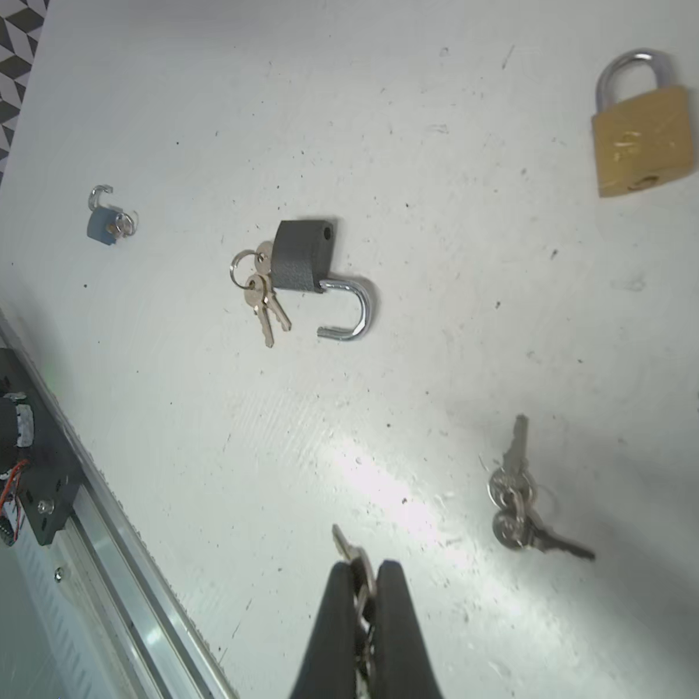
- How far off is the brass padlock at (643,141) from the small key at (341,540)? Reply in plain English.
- The actual distance between the small key at (341,540) and the brass padlock at (643,141) is close to 16.5 cm.
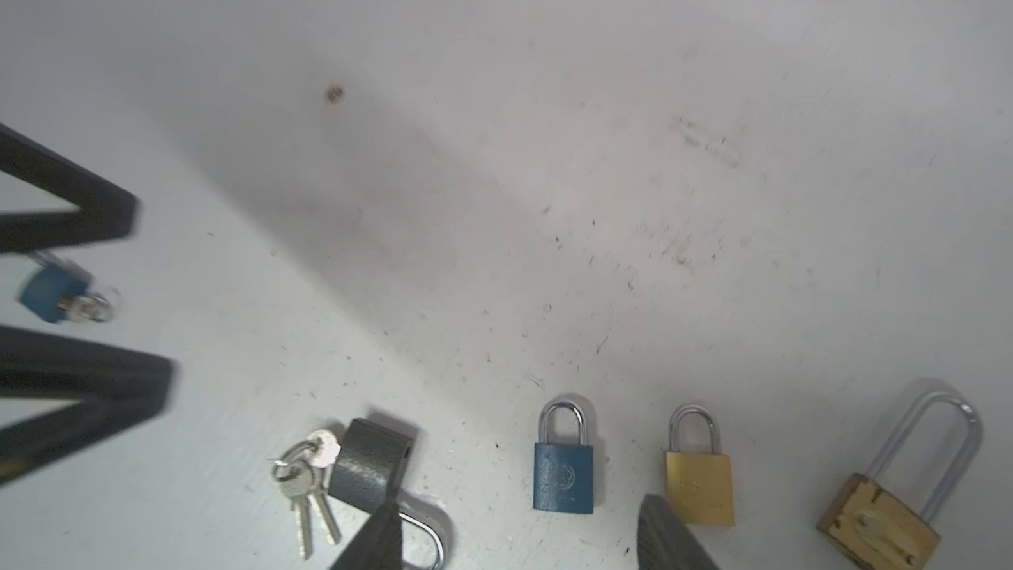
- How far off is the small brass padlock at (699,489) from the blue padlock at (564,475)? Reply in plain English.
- The actual distance between the blue padlock at (564,475) and the small brass padlock at (699,489) is close to 5.0 cm.
